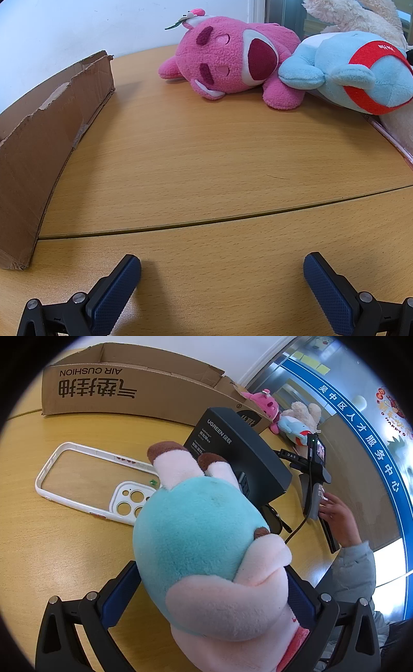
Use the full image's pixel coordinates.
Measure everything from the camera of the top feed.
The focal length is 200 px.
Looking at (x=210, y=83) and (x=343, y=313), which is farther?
(x=210, y=83)

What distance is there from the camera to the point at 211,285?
98 mm

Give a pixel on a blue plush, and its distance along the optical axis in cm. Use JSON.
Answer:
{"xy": [358, 71], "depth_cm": 11.3}

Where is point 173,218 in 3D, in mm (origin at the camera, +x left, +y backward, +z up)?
(23, -132, -34)

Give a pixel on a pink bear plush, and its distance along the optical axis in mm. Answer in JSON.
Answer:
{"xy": [230, 59], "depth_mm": 199}

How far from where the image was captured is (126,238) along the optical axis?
12.3cm

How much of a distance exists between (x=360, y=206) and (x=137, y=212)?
180mm

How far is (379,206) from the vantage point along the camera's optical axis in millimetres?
120

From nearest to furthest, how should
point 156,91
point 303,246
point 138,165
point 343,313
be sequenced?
point 343,313 < point 303,246 < point 138,165 < point 156,91

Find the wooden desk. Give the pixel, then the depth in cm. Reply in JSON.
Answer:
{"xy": [221, 167], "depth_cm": 16.2}

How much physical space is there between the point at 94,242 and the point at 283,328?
0.139 meters

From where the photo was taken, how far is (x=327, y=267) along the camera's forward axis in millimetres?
75

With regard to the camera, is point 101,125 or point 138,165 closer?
point 138,165

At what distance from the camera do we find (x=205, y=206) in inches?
5.38

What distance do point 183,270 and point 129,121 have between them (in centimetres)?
19.5

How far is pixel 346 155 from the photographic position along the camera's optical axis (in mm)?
166

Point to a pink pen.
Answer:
[403, 152]

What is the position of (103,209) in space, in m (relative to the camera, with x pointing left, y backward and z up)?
(0.084, -0.141, -0.031)

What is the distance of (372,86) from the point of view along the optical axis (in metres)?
0.112

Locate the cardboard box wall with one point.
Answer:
(29, 155)

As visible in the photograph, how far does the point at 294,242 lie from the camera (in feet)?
0.365

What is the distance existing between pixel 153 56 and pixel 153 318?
2.080 feet
